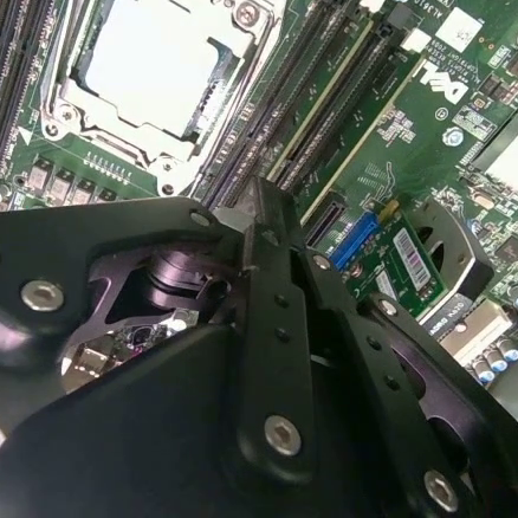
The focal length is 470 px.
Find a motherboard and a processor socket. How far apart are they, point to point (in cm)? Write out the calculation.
Motherboard: at (421, 92), depth ≈ 18.7 cm
Processor socket: at (167, 44), depth ≈ 17.6 cm
Difference across the image ≈ 10.1 cm
Depth difference = 18.7 − 17.6 = 1.1 cm
Total distance = √(difference across the image² + depth difference²) = √(10.1² + 1.1²) = 10.2 cm
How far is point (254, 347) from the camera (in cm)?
8.0
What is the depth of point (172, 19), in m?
0.172
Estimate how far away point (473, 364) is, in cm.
25.6
